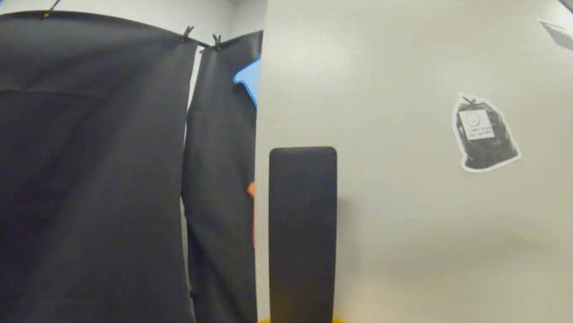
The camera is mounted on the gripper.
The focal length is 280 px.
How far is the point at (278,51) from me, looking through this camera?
227 mm.
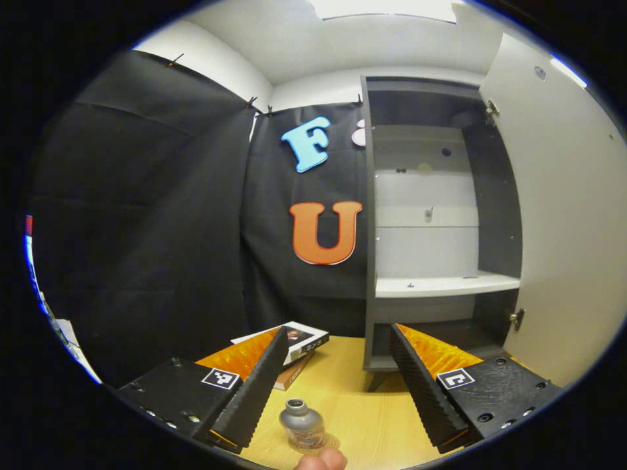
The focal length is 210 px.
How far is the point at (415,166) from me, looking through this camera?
609 mm.
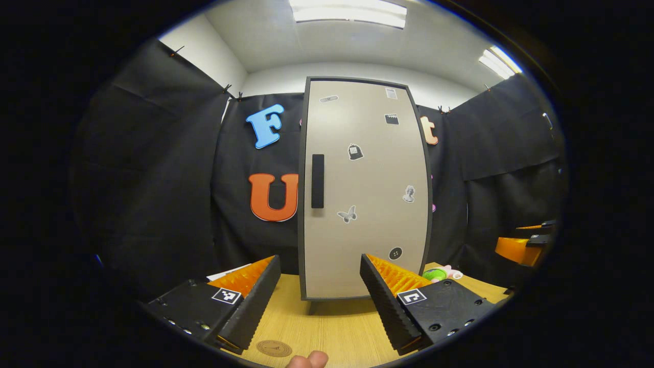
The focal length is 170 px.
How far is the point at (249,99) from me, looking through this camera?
939 mm.
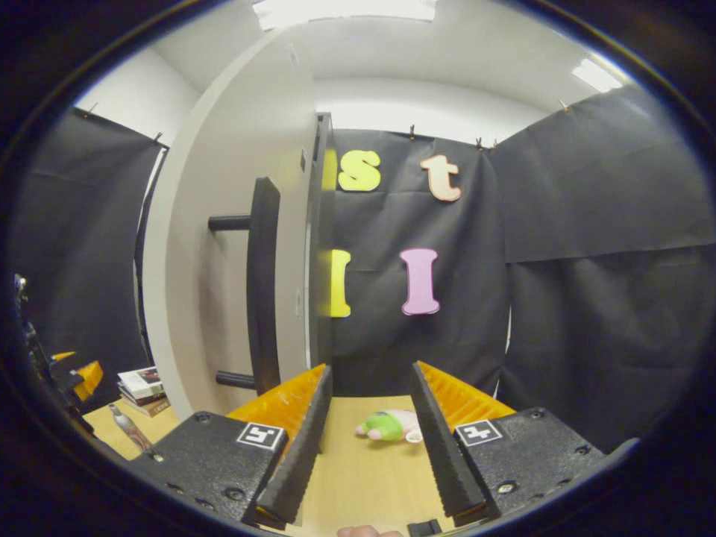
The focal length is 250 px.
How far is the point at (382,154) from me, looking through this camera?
1006 mm.
